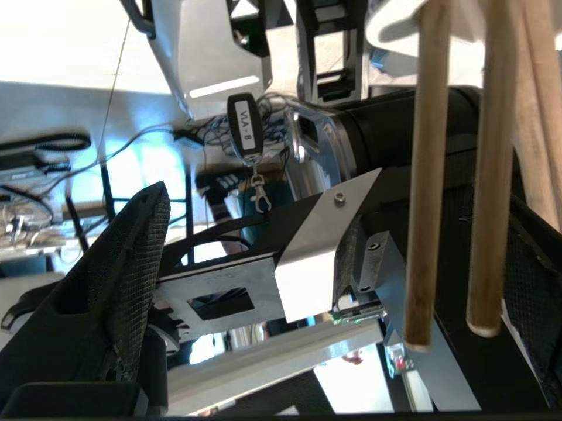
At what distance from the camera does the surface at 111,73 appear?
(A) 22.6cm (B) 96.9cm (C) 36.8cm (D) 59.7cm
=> B
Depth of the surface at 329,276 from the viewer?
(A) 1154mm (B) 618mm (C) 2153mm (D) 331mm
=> D
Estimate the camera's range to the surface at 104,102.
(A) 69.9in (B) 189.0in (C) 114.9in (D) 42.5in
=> D
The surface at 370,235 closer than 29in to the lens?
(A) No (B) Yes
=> B
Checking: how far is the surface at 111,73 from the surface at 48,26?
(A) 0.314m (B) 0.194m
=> B
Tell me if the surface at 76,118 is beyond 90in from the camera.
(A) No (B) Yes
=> A
